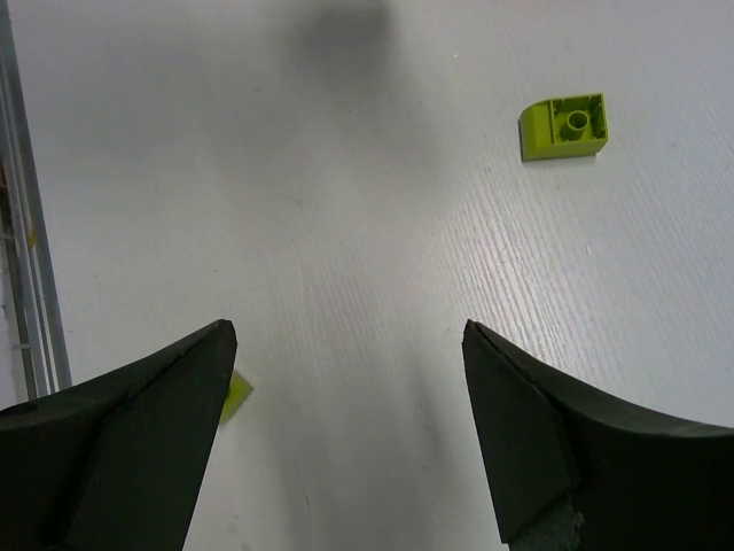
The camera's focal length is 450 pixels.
Query: distance camera the spot at (420, 266)
Result: roughly 30.4 cm
Query: I want to know how far the spot at (98, 157) is from the spot at (301, 102).
Result: roughly 17.6 cm
Query: What's the distance from my viewpoint to the spot at (506, 32)?
Result: roughly 31.9 cm
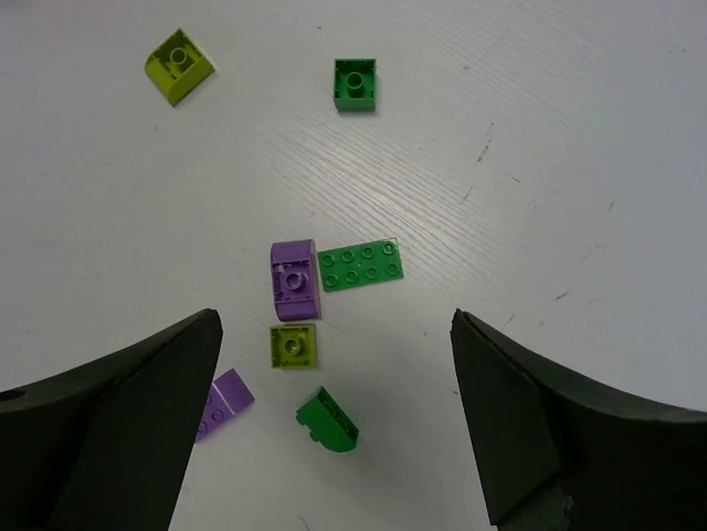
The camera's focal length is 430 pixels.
Query: distance camera the spot at (503, 352)
Result: roughly 10.5 cm
Query: I want to know how far the spot at (366, 416) is from the spot at (495, 483).
Result: roughly 24.9 cm
Query: What's the distance from my viewpoint to the spot at (495, 483)?
Result: roughly 10.6 cm
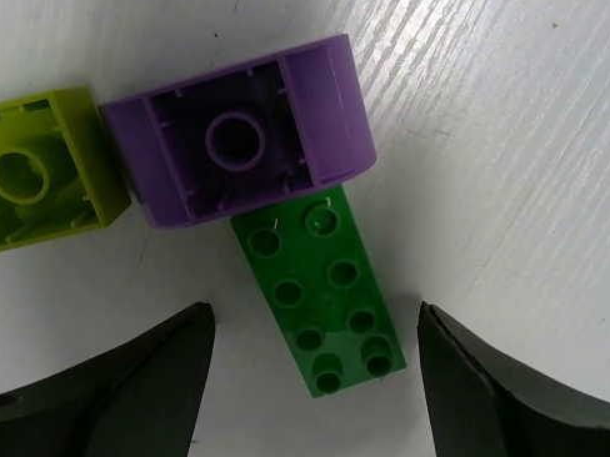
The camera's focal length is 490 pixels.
Query: distance camera the spot at (458, 111)
Result: roughly 13.1 cm
Query: I want to know how far the spot at (138, 114) is from the spot at (395, 147).
Result: roughly 6.6 cm
Query: What's the distance from my viewpoint to the spot at (95, 286)?
Result: roughly 14.9 cm
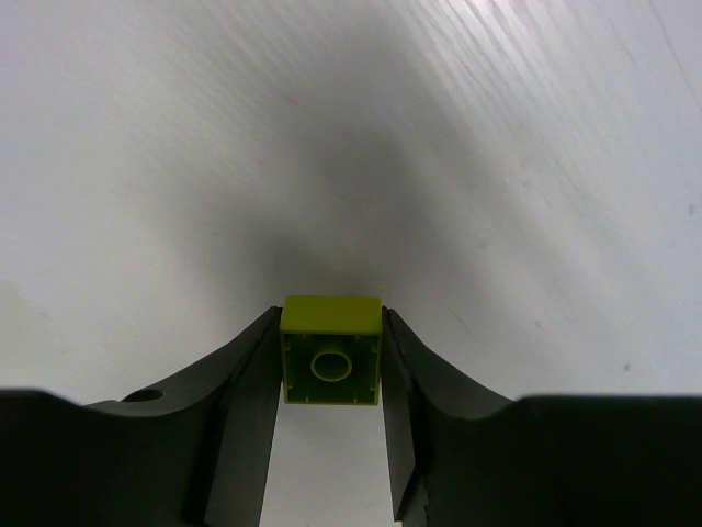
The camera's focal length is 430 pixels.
Query: distance camera the spot at (324, 255)
Result: roughly 14.8 cm
Query: I want to know how far the spot at (37, 192) is from the spot at (374, 399).
Result: roughly 13.1 cm
Query: What's the distance from my viewpoint to the spot at (103, 368)?
Result: roughly 18.0 cm
